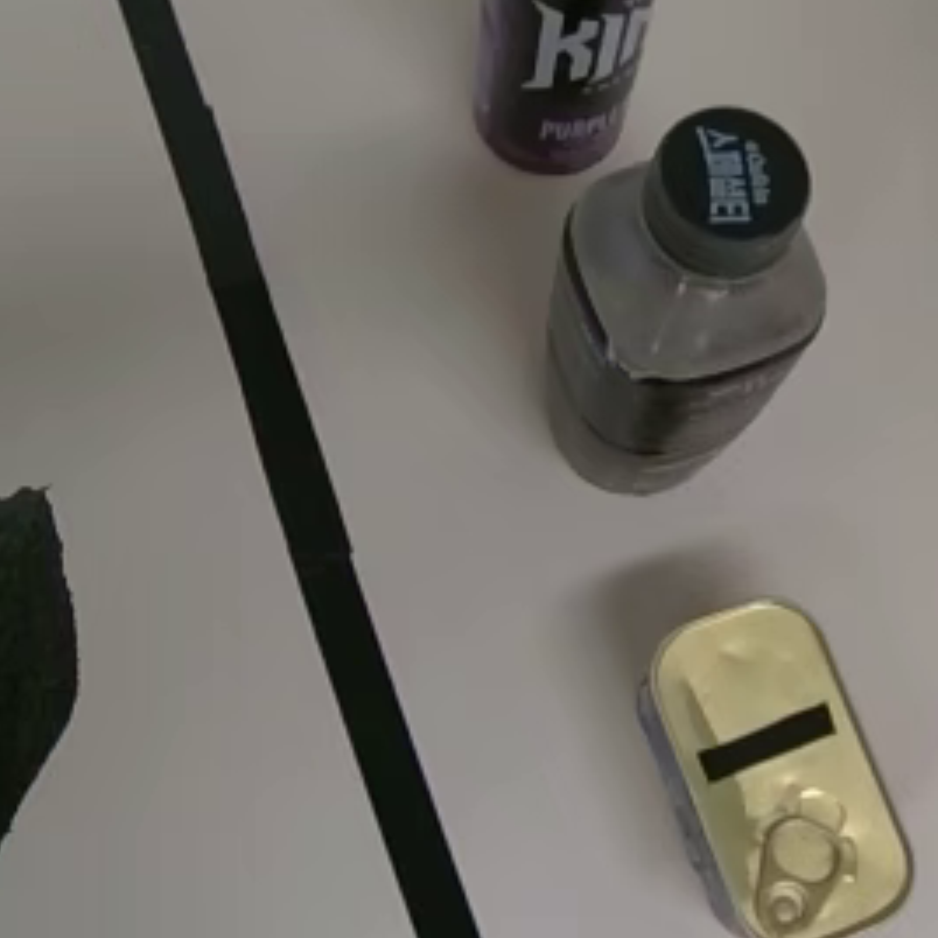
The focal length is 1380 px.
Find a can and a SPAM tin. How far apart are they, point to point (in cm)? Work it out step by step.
Can: pixel (572, 8), depth ≈ 42.1 cm
SPAM tin: pixel (736, 670), depth ≈ 41.6 cm
Gap in the image plane ≈ 20.8 cm
Depth gap = 42.1 - 41.6 = 0.5 cm
Straight-line distance = sqrt(gap in the image plane^2 + depth gap^2) = sqrt(20.8^2 + 0.5^2) = 20.8 cm
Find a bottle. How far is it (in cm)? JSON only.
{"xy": [680, 344], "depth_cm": 36.4}
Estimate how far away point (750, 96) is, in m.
0.543
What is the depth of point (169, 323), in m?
0.474
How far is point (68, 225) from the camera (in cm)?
48.1
